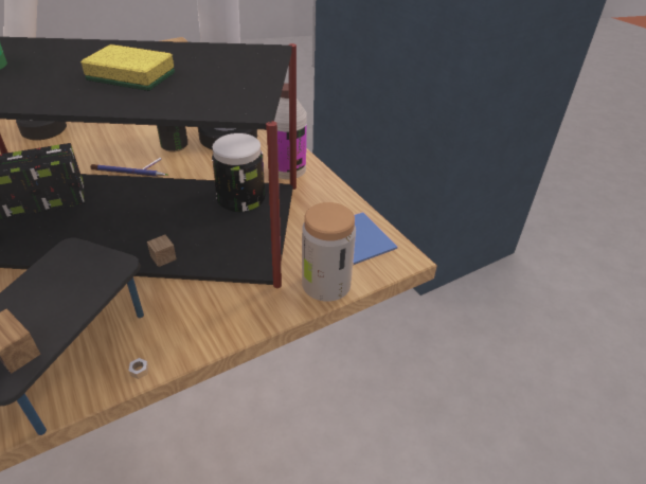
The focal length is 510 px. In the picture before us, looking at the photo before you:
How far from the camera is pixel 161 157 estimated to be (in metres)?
0.941

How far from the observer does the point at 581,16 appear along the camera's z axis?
1.508 m

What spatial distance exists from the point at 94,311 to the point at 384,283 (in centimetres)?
37.3

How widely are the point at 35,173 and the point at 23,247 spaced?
0.375 feet

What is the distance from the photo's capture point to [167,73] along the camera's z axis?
62.1 cm

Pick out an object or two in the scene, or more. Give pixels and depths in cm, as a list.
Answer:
- nut [140, 372]: 57.5 cm
- cube [161, 250]: 69.5 cm
- box [30, 181]: 75.5 cm

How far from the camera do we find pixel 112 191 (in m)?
0.842

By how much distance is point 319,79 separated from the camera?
82.47 inches

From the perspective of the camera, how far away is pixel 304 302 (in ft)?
2.228

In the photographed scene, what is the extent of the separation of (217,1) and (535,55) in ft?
3.512

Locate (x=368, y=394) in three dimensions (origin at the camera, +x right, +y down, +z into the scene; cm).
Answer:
(14.2, 48.4, 164.4)

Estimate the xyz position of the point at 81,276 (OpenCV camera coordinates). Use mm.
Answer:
(-281, 41, 581)

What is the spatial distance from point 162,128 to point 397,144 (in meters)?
1.031

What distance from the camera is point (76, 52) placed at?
0.682m

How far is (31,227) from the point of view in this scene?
0.765 metres
